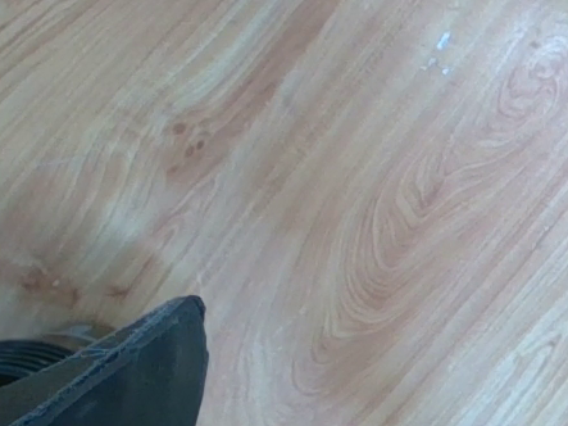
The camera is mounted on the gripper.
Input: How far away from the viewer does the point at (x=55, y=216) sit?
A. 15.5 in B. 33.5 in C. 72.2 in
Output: A. 15.5 in
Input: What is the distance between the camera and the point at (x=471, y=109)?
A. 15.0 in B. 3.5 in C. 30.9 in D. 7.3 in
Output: A. 15.0 in
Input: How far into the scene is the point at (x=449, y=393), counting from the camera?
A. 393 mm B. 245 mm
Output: A. 393 mm
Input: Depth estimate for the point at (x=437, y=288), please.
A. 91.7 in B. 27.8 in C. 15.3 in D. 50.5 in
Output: C. 15.3 in
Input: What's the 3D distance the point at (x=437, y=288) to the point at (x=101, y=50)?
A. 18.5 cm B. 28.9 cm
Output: A. 18.5 cm
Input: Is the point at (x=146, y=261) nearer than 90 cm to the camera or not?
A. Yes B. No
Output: A. Yes
